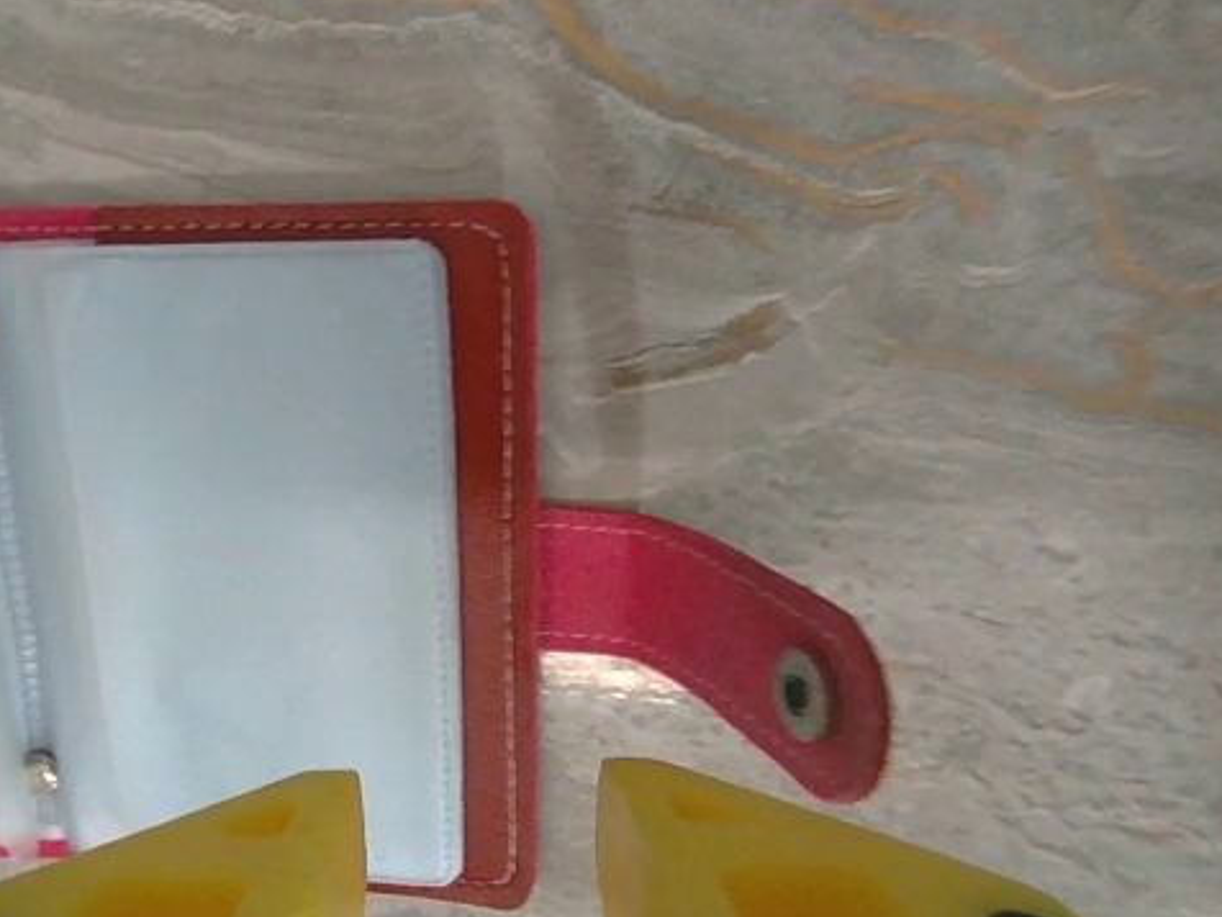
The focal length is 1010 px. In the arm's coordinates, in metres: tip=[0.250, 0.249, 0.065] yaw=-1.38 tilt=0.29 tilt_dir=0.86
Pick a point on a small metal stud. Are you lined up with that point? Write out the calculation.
Small metal stud: at (802, 681)
Where the gripper would land: (540, 619)
Gap right in the picture ≈ 0.033 m
Gap up in the picture ≈ -0.003 m
Picture right, in the arm's axes = (cos(yaw), sin(yaw)) = (cos(-1.38), sin(-1.38)) = (0.190, -0.982)
Picture up, in the arm's axes = (-sin(yaw), cos(yaw)) = (0.982, 0.190)
Move = gap right * picture right + gap up * picture up = 0.033 * (0.190, -0.982) + (-0.003) * (0.982, 0.190) = (0.003, -0.033) m
New position = tip + move = (0.250, 0.249) + (0.003, -0.033) = (0.253, 0.216) m
Length of the move = sqrt(0.003^2 + (-0.033)^2) = 0.033 m
Lined up (within 0.02 m)? 0.033 >= 0.02, so no
